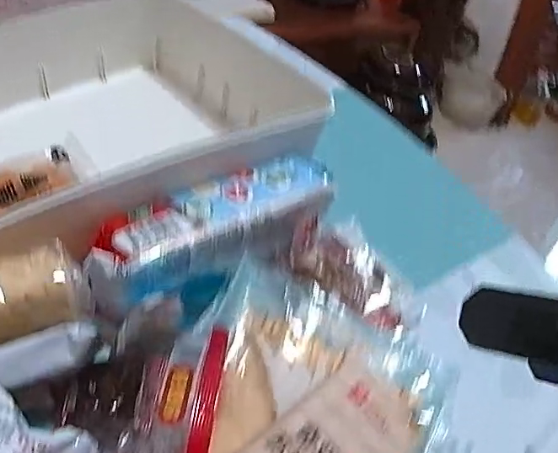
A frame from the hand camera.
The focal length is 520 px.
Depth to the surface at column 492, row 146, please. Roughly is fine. 210 centimetres
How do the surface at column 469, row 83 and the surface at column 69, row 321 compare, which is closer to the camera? The surface at column 69, row 321
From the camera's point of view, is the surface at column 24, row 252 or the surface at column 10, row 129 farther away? The surface at column 10, row 129
